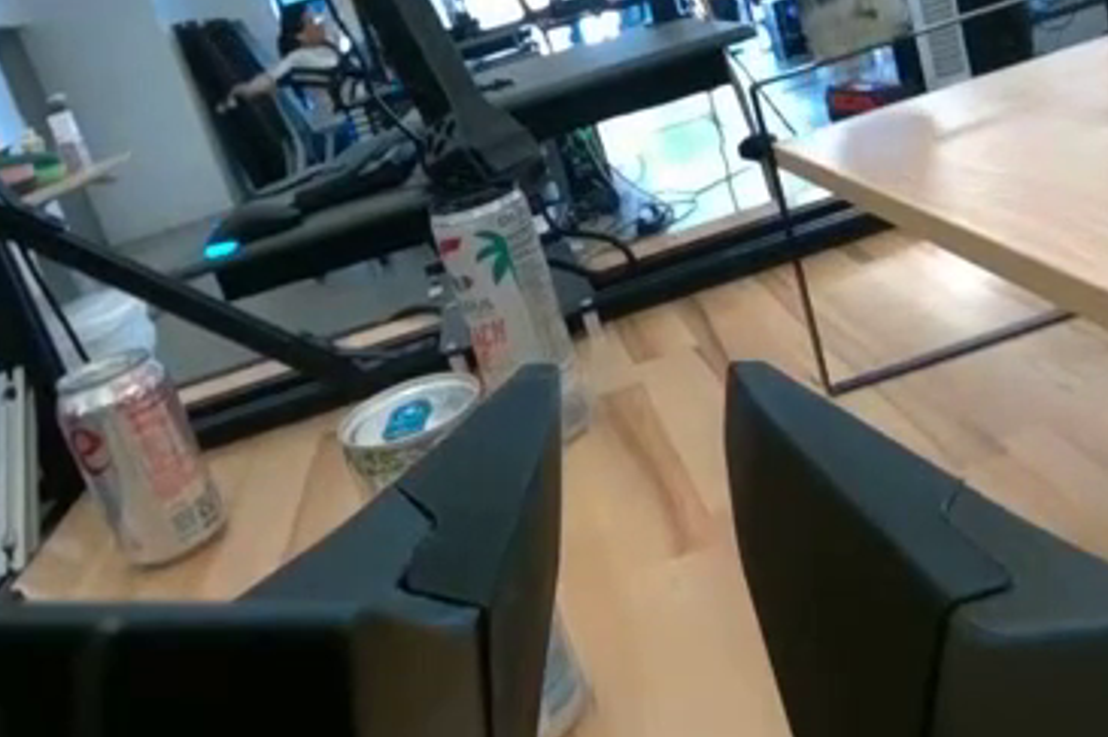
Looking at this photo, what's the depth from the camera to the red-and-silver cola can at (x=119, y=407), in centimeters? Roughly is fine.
It's about 56 centimeters away.
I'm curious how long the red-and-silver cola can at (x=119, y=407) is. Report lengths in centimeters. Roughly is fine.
It's about 13 centimeters long.
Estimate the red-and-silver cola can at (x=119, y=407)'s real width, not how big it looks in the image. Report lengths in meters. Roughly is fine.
Just about 0.06 meters.
